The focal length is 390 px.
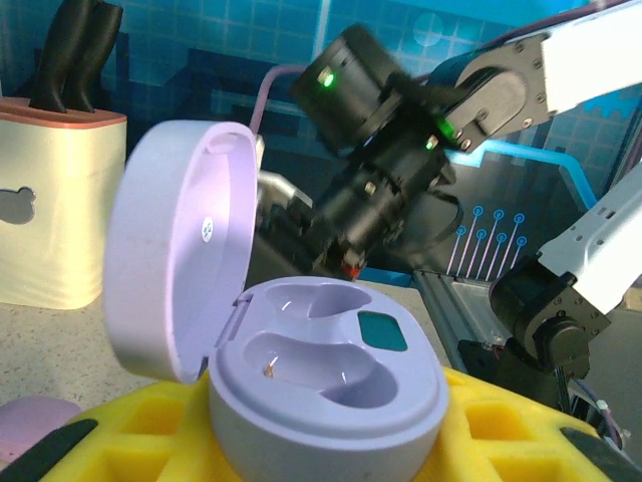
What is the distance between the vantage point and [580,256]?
32.6cm

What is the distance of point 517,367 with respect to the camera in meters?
0.371

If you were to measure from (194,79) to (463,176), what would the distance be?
17.84 inches

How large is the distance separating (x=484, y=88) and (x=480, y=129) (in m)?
0.025

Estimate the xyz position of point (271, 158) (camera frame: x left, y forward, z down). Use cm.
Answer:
(8.1, 63.5, -13.4)

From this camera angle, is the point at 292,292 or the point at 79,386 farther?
the point at 79,386

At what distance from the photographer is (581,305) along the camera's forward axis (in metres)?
0.323

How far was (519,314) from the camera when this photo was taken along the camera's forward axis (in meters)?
0.345

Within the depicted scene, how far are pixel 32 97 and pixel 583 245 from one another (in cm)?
54.2

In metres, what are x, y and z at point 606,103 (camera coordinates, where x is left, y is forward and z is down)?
(-0.440, 0.595, -0.210)

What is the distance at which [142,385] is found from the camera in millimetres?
346

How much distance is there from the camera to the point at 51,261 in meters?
0.400

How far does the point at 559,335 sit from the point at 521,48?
224 millimetres

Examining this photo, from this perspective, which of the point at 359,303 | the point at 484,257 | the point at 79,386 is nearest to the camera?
the point at 359,303

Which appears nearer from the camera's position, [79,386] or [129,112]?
[79,386]

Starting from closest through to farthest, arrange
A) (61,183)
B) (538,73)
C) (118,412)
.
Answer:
(118,412), (538,73), (61,183)

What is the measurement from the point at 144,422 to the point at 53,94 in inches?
17.43

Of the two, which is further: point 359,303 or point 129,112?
point 129,112

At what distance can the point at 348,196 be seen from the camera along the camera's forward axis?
274mm

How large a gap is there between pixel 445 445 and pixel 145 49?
26.52 inches

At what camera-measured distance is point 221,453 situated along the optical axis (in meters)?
0.061

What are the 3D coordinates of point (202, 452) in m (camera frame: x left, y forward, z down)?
(0.017, 0.056, 0.031)

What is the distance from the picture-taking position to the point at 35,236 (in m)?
0.387
